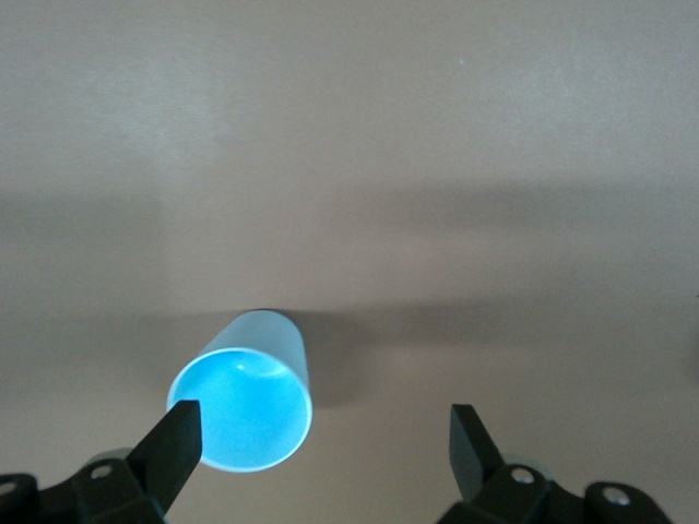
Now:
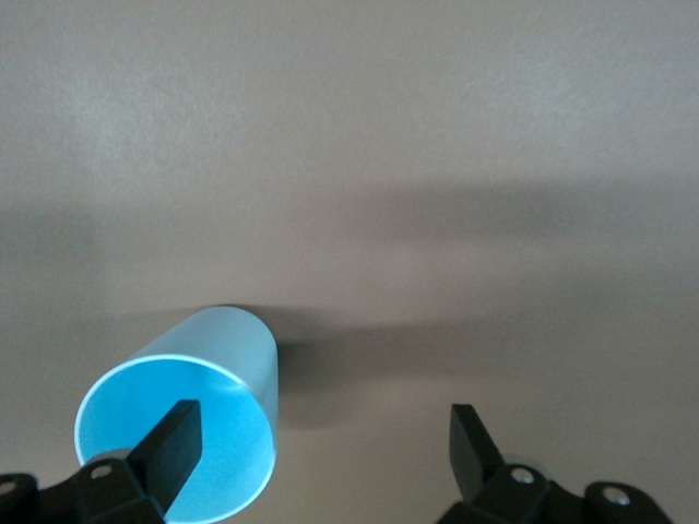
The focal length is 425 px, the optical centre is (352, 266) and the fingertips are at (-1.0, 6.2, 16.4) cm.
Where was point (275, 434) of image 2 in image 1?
[310, 406]
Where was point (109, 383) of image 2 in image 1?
[189, 373]
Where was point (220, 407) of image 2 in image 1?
[263, 389]
